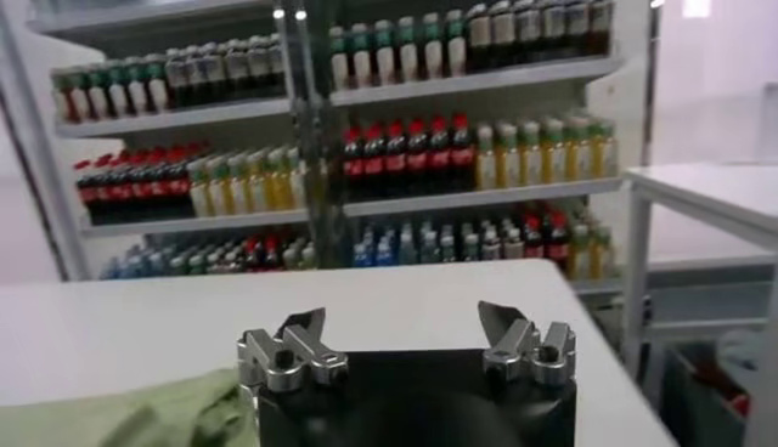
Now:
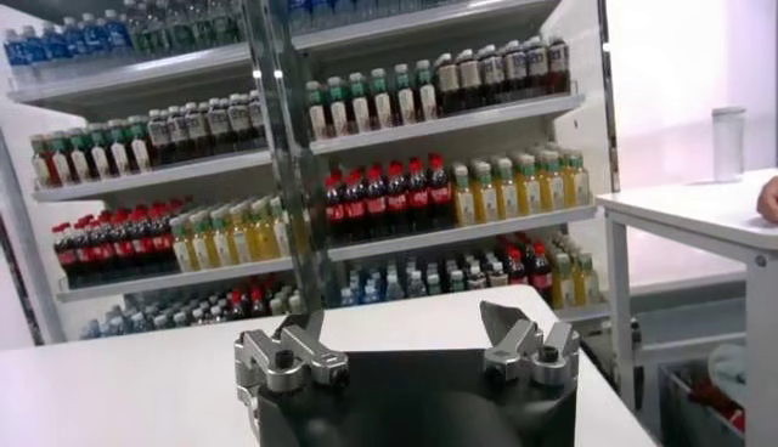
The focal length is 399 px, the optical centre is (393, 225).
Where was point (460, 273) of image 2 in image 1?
[474, 238]
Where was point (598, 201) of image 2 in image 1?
[626, 174]
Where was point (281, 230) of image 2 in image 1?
[297, 181]
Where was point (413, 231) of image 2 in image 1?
[431, 192]
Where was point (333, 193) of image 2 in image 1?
[352, 147]
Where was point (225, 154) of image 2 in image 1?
[243, 100]
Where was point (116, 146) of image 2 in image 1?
[134, 85]
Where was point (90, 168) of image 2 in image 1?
[109, 106]
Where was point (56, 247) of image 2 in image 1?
[78, 183]
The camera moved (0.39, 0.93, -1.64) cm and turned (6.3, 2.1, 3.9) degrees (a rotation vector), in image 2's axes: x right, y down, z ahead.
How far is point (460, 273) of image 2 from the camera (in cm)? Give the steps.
Same point in image 1: (474, 238)
Lens distortion: small
With the camera's turn undone = (474, 238) rotated by (-6.3, -2.1, -3.9) degrees = (462, 277)
Shift in y = 277 - 273 = 4 px, too small to triangulate
Depth by eye: about 133.3 cm
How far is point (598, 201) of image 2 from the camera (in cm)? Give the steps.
Same point in image 1: (626, 174)
Lens distortion: small
With the camera's turn undone = (626, 174) rotated by (-6.3, -2.1, -3.9) degrees = (602, 204)
Shift in x = 602 - 598 = 4 px, too small to triangulate
Depth by eye: about 110.0 cm
